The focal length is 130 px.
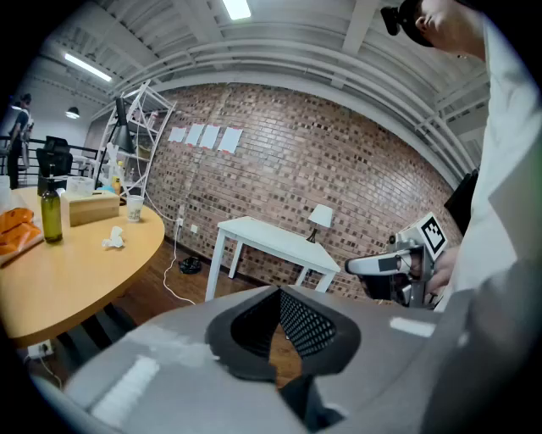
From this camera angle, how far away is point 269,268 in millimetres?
1380

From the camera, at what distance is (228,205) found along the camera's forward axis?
1.346 meters

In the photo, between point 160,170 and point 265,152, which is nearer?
point 265,152

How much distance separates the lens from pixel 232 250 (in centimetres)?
140.1

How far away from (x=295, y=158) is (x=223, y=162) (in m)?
0.780

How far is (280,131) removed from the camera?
1.217 meters

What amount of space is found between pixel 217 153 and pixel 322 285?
63.74 inches

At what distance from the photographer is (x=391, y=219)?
1.170 m

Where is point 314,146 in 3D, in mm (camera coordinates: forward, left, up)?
(1197, -425, 789)

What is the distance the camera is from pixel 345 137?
1149 mm

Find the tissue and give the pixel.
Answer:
(113, 241)

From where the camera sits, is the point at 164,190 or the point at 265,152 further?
the point at 164,190

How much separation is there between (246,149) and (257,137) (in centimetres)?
17.9

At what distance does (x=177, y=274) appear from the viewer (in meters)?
1.063

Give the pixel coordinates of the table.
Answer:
[75, 275]

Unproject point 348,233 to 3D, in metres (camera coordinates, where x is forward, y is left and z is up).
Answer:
(1.245, -0.789, -0.129)

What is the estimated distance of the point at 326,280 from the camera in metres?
0.717

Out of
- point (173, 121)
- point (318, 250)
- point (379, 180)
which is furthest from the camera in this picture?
point (173, 121)

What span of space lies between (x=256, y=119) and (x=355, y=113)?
3.879 ft
